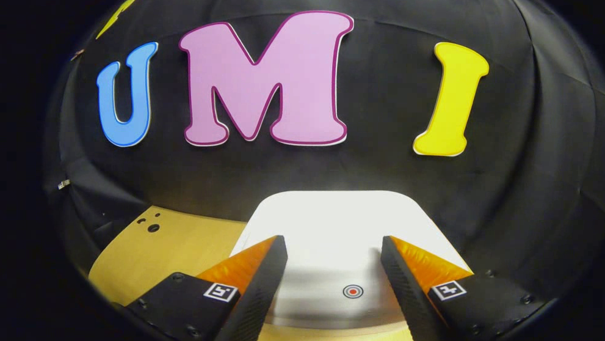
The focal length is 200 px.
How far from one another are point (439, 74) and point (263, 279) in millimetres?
448

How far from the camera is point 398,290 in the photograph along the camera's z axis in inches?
3.44

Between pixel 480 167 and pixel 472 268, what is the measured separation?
1.557ft

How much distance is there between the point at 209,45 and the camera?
10.69 inches

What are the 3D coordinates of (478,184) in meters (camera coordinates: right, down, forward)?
(0.528, 0.056, 0.414)

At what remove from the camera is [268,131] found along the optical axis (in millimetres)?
372

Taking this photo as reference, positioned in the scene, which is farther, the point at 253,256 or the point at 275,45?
the point at 275,45

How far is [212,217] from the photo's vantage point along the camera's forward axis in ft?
2.037

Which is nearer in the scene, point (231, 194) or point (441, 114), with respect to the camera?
point (441, 114)

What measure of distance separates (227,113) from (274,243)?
1.010ft

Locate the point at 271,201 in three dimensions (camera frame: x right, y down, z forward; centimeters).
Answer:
(-4.2, 4.7, 25.9)

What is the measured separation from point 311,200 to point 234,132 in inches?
9.10

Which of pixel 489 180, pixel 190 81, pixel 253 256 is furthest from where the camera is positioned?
pixel 489 180

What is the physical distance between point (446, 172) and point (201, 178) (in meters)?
0.641

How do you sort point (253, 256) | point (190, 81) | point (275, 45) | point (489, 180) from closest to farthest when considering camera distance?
1. point (253, 256)
2. point (275, 45)
3. point (190, 81)
4. point (489, 180)

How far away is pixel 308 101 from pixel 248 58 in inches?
5.87

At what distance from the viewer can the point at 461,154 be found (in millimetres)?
371

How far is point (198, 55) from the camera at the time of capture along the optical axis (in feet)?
0.924

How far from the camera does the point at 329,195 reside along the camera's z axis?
0.267 meters

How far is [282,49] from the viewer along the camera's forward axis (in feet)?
0.922

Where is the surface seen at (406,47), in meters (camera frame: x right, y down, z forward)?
(0.183, -0.260, 0.258)

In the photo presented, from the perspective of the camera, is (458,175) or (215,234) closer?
(458,175)

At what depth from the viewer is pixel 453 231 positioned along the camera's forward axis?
0.520 m
